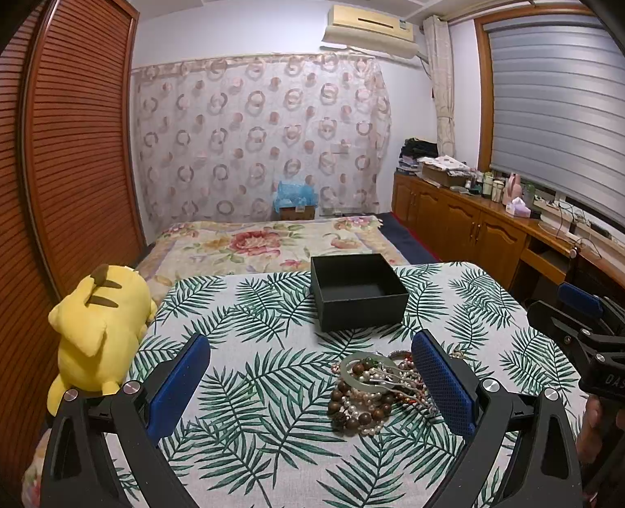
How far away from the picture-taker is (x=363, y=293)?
1.412 feet

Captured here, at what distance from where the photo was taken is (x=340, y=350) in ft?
1.04

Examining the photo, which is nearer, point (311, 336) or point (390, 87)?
point (311, 336)

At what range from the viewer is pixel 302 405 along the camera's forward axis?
240 millimetres

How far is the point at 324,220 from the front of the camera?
157.0 cm

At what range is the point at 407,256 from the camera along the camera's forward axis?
1.19 m

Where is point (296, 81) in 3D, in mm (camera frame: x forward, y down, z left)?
(1782, -1482, 135)

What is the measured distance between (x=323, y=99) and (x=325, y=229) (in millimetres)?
1273

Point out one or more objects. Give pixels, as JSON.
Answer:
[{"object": "yellow plush toy", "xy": [97, 324]}, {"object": "pale green bangle", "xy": [366, 371]}]

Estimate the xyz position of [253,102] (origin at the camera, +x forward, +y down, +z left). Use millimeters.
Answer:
(1795, -1280, 488)

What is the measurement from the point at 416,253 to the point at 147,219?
2242 millimetres

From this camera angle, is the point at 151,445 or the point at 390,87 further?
the point at 390,87

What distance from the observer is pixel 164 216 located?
201.3 centimetres

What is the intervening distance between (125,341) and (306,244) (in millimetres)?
974

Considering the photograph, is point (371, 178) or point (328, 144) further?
point (371, 178)

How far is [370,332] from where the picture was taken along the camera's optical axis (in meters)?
0.35

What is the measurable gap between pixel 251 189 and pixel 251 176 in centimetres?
12.5

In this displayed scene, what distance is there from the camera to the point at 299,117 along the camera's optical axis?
1936 mm
